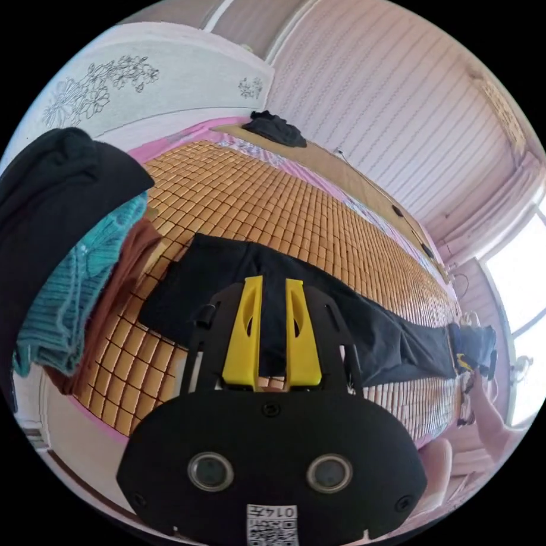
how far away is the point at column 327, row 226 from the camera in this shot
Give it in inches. 20.1 inches
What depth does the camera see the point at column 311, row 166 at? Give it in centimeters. 81.8 centimeters
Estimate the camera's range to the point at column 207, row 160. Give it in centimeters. 47.8 centimeters
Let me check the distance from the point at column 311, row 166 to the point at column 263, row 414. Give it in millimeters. 1028 millimeters
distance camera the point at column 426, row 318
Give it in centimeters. 51.6 centimeters
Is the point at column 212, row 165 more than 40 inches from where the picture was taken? no
